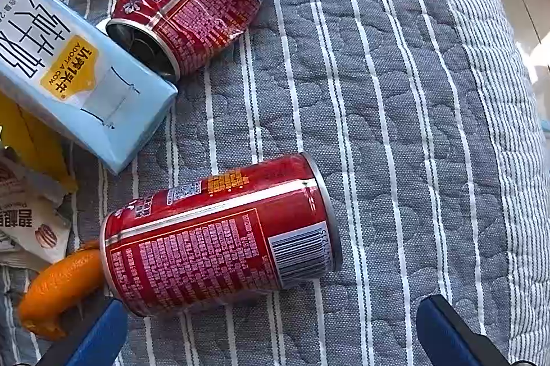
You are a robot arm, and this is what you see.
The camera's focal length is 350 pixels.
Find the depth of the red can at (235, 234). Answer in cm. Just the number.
11.6
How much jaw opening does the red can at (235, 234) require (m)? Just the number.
0.047
